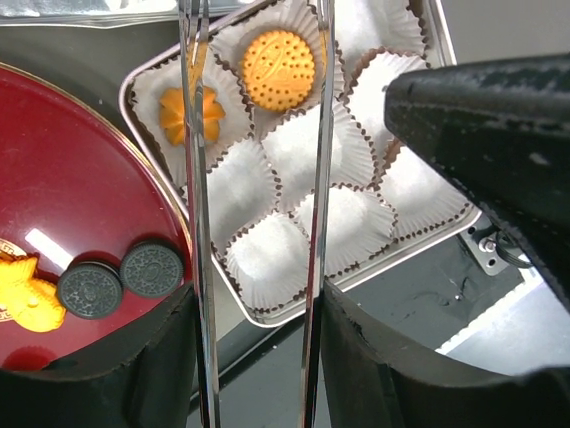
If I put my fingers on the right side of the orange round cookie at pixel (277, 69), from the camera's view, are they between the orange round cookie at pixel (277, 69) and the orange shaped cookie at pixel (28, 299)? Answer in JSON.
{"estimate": "no"}
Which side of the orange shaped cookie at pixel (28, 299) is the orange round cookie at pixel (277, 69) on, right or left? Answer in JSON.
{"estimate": "right"}
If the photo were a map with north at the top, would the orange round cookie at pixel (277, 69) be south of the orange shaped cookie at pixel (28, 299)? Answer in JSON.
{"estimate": "no"}
